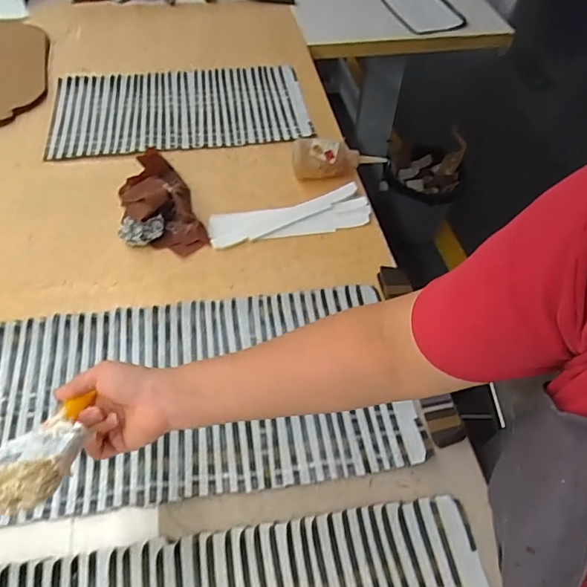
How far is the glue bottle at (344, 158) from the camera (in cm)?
84.9
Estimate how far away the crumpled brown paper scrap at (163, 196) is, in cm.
80.1
